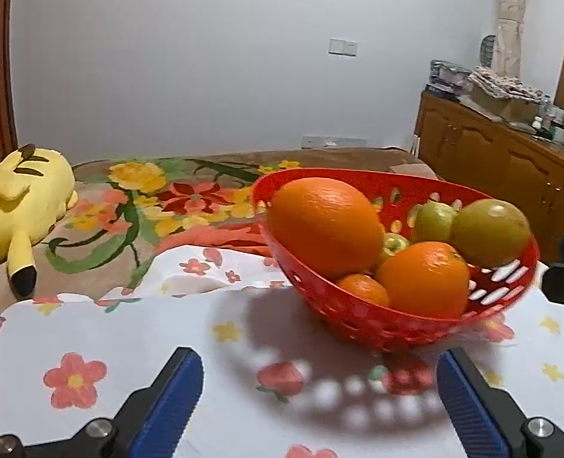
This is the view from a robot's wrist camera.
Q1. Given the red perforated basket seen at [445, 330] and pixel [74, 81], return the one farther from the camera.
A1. Pixel [74, 81].

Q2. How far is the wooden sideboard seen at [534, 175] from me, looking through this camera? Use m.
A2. Roughly 1.346 meters.

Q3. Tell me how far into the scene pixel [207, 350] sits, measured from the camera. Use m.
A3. Roughly 0.272 meters.

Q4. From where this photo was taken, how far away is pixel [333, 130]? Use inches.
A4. Roughly 86.0 inches.

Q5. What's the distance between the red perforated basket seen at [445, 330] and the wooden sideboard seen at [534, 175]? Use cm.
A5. Roughly 155.4 centimeters.

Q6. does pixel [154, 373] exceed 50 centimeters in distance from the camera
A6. Nope.

